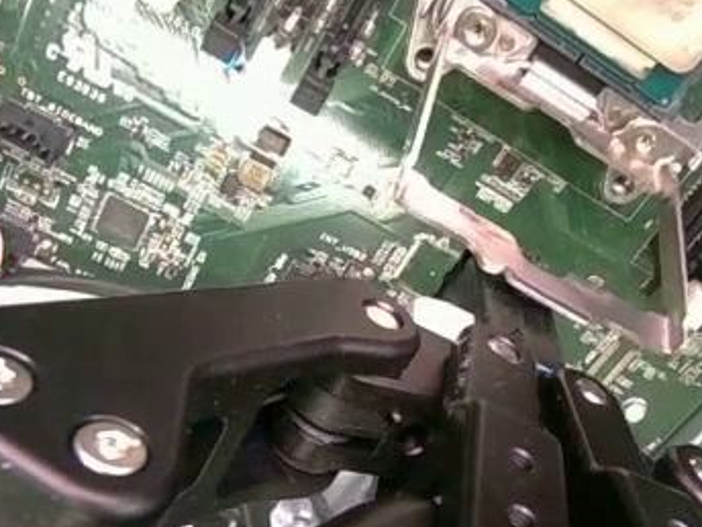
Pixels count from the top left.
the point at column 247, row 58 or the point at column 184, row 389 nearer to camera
point at column 184, row 389
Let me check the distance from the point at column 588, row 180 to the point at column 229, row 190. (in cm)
8.7
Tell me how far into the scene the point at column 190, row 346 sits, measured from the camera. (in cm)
8.9
